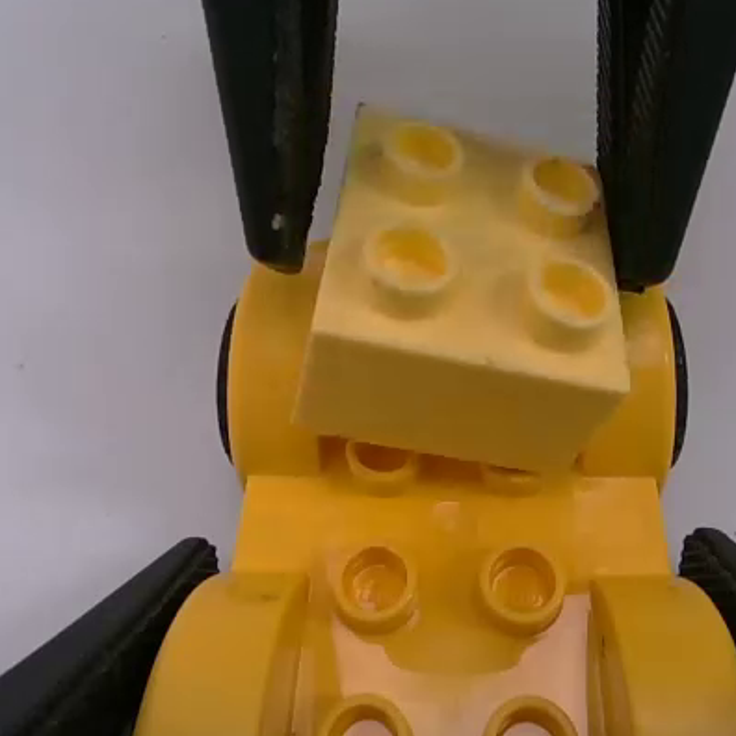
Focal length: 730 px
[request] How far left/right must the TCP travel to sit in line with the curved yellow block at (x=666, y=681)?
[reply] right by 2.0 centimeters
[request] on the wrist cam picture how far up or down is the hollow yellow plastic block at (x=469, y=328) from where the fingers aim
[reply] up by 3.9 centimeters
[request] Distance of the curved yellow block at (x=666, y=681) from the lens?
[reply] 6.8 centimeters
